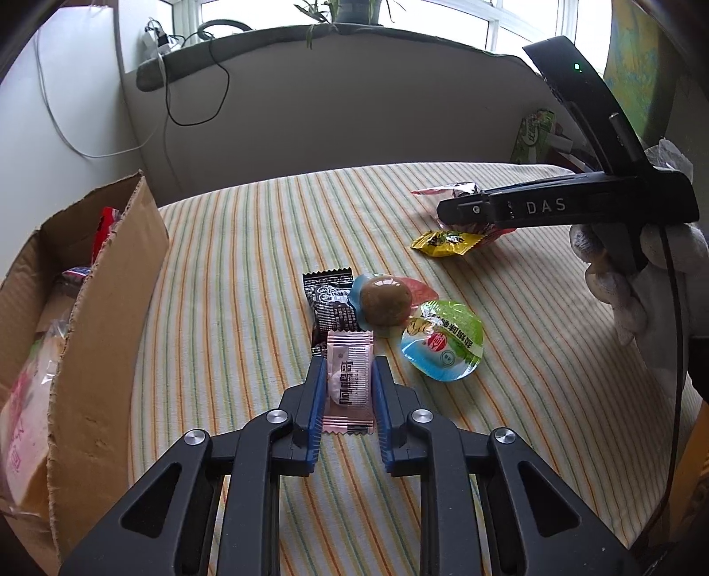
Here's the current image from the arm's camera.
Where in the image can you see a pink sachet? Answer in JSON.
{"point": [349, 383]}
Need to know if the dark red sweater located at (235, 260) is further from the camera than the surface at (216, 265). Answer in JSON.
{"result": null}
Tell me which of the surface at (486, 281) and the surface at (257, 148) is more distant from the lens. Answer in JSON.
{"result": "surface at (257, 148)"}
